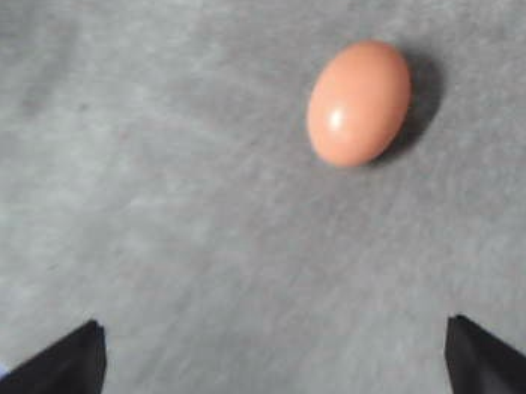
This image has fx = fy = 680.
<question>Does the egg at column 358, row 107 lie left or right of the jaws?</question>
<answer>right</answer>
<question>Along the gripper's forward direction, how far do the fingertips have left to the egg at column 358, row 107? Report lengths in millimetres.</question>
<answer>174</answer>
